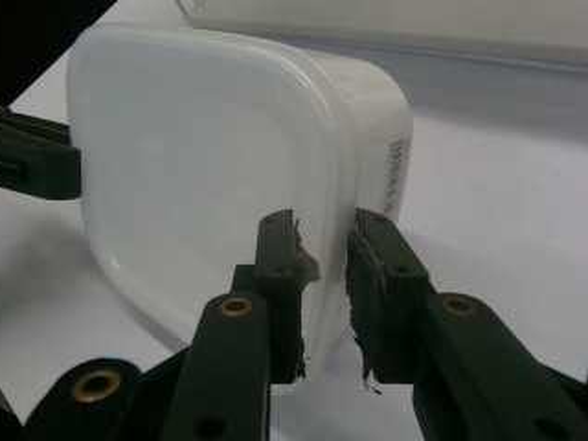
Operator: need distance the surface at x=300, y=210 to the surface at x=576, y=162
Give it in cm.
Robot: About 15.0 cm.
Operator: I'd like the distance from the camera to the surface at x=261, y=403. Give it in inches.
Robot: Somewhere near 1.9 in.
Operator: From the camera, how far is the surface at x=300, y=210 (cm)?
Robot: Somewhere near 10.5 cm.
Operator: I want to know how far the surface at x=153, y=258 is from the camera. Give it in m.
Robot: The camera is 0.176 m from the surface at x=153, y=258.
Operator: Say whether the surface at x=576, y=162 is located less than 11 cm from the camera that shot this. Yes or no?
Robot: No
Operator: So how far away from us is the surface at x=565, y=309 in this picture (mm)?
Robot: Estimated at 154 mm.
